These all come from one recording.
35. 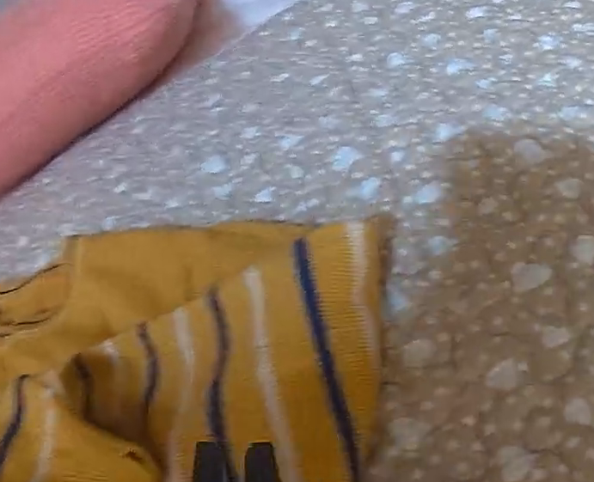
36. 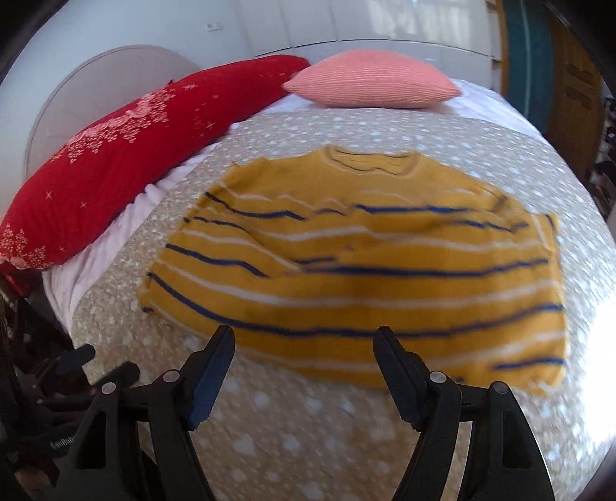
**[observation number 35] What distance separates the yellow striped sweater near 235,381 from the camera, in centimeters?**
approx. 18.1 centimetres

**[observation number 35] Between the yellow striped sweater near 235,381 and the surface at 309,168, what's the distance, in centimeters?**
approx. 14.5 centimetres

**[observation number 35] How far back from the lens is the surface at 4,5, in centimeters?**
approx. 175.2 centimetres

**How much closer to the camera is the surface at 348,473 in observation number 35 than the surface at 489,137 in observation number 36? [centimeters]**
15.6 centimetres

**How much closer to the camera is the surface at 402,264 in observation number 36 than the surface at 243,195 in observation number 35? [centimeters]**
17.8 centimetres

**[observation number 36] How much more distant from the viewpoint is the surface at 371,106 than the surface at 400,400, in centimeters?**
approx. 39.3 centimetres

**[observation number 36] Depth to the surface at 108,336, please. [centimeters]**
approx. 20.0 centimetres

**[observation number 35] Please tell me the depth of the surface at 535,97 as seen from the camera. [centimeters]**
approx. 24.3 centimetres

